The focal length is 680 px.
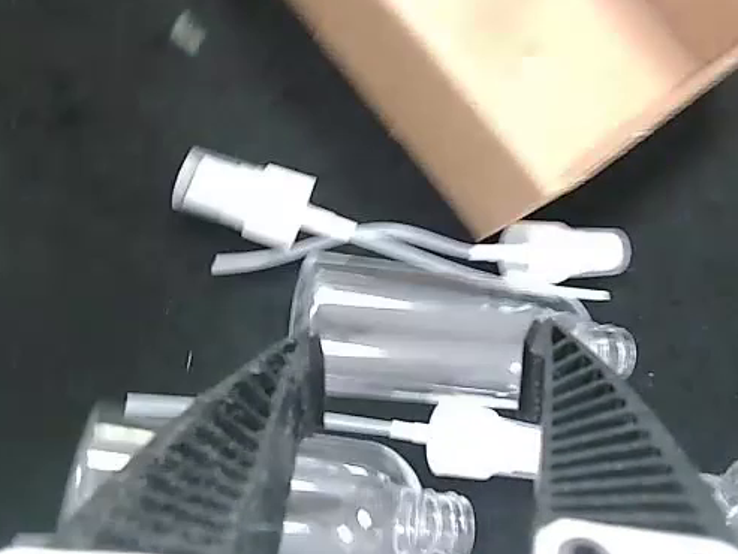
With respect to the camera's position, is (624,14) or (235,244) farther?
(624,14)

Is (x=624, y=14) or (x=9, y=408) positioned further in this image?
(x=624, y=14)

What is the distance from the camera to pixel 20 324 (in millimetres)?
202

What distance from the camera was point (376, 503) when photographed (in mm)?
206

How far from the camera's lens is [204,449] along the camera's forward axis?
0.100 m

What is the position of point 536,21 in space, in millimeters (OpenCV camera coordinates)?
(68, -103, 270)

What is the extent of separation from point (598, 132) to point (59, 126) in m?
0.197

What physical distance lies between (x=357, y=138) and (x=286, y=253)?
50mm

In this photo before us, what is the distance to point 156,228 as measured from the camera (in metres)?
0.217

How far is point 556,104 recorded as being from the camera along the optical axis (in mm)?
265

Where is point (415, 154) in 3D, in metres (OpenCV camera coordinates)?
(0.017, -0.045, 0.245)

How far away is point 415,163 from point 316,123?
0.126 ft

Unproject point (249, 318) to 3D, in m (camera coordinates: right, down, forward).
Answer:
(-0.039, 0.013, 0.220)

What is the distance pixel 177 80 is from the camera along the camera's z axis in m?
0.228

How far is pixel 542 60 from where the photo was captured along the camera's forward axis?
0.267 meters

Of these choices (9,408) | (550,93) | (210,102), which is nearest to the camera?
(9,408)

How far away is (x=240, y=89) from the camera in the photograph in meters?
0.233

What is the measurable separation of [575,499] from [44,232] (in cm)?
17.9

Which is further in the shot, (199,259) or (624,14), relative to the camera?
(624,14)

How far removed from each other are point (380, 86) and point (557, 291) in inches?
3.84

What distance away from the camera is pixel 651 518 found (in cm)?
8.3

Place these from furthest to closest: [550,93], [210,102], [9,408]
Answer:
[550,93]
[210,102]
[9,408]

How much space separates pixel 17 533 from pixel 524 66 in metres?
0.233
